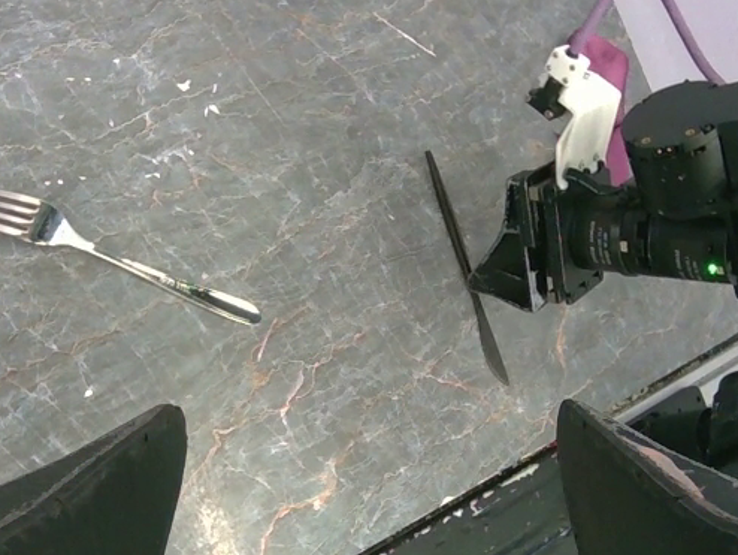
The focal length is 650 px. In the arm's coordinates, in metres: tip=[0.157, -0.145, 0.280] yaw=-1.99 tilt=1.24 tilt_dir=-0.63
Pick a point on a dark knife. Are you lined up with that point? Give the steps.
Dark knife: pixel (495, 362)
Going straight down, the gripper lands at: (133, 489)
Gap right in the picture ≈ 0.284 m
Gap up in the picture ≈ 0.112 m
Picture right, in the arm's axes = (cos(yaw), sin(yaw)) = (cos(-1.99), sin(-1.99)) = (-0.407, -0.913)
Picture up, in the arm's axes = (-sin(yaw), cos(yaw)) = (0.913, -0.407)
Move = gap right × picture right + gap up × picture up = 0.284 × (-0.407, -0.913) + 0.112 × (0.913, -0.407) = (-0.013, -0.305) m
New position = tip + move = (0.157, -0.145) + (-0.013, -0.305) = (0.144, -0.450) m
Length of the move = √((-0.013)² + (-0.305)²) = 0.305 m
Lined up (within 0.02 m)? 0.305 ≥ 0.02, so no
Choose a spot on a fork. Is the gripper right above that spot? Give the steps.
Fork: pixel (11, 213)
Going straight down, the gripper lands at: (133, 489)
Gap right in the picture ≈ -0.085 m
Gap up in the picture ≈ 0.151 m
Picture right, in the arm's axes = (cos(yaw), sin(yaw)) = (cos(-1.99), sin(-1.99)) = (-0.407, -0.913)
Picture up, in the arm's axes = (-sin(yaw), cos(yaw)) = (0.913, -0.407)
Move = gap right × picture right + gap up × picture up = -0.085 × (-0.407, -0.913) + 0.151 × (0.913, -0.407) = (0.172, 0.016) m
New position = tip + move = (0.157, -0.145) + (0.172, 0.016) = (0.329, -0.129) m
Length of the move = √(0.172² + 0.016²) = 0.173 m
Lined up (within 0.02 m)? 0.173 ≥ 0.02, so no
